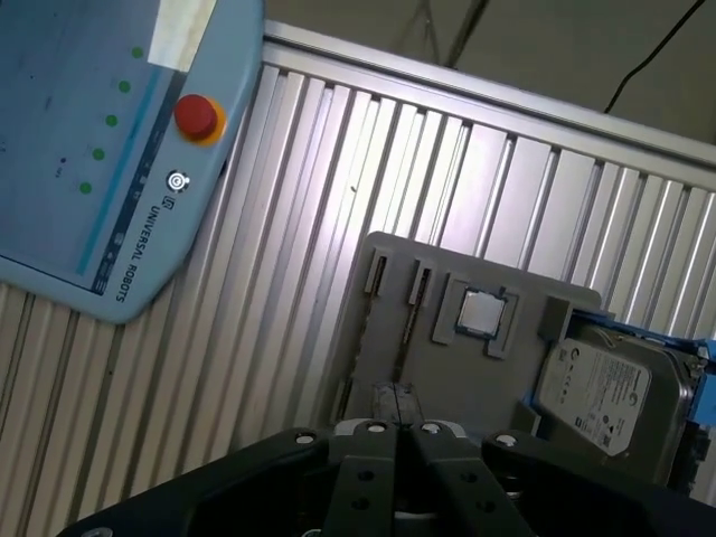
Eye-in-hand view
Prompt: Compute the depth of point (x=439, y=273) in camera coordinates. Round it.
Response: The depth is 37 centimetres.

Prompt: Give me the range from the camera to the bench seen at (x=292, y=203). Round it.
Response: About 37 centimetres.

Prompt: From where this photo was taken, how far away is the grey parts fixture seen at (x=470, y=385)? Round it.
Response: The grey parts fixture seen at (x=470, y=385) sits about 37 centimetres away.

Prompt: Camera-to-ram seen at (x=404, y=340) range? Round it.
Response: Its depth is about 36 centimetres.

Prompt: Could you work out the distance between the bench seen at (x=292, y=203) and point (x=56, y=65)? Round it.
Response: About 20 centimetres.

